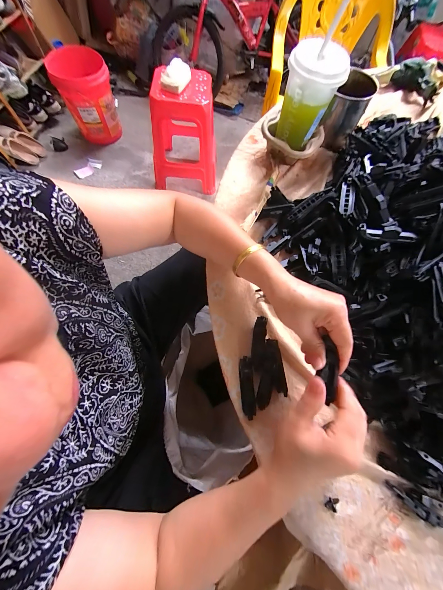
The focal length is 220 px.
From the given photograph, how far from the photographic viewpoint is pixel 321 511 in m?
0.253

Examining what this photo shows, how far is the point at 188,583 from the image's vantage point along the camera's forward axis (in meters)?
0.234

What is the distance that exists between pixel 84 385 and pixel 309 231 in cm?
38.8

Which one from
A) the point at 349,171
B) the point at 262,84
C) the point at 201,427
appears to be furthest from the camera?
the point at 262,84

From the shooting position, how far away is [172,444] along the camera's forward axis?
45.5 cm

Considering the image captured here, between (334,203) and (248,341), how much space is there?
0.254m

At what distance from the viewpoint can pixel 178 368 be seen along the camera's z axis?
1.837 ft

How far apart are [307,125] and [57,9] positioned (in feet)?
6.074

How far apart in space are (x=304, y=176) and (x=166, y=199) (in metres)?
0.284

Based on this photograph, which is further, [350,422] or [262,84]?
[262,84]

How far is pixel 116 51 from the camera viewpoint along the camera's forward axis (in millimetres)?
1385

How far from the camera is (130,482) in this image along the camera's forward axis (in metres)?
0.401

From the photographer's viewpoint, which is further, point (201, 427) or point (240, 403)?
point (201, 427)

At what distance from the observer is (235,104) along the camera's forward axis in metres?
1.653

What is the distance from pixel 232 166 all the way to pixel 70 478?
51.0 cm

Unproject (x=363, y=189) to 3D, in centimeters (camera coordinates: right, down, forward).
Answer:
(21.2, -15.7, 32.2)

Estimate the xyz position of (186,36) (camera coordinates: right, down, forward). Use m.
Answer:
(-0.220, -1.651, 1.376)

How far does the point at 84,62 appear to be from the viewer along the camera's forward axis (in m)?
1.083

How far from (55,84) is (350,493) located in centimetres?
178.1

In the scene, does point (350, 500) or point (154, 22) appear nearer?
point (350, 500)

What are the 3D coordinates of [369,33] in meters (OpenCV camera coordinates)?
(0.763, -1.352, 1.113)

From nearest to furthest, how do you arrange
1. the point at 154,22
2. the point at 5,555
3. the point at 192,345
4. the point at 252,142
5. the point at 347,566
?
the point at 5,555
the point at 347,566
the point at 252,142
the point at 192,345
the point at 154,22

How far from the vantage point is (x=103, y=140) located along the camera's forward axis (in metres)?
1.350
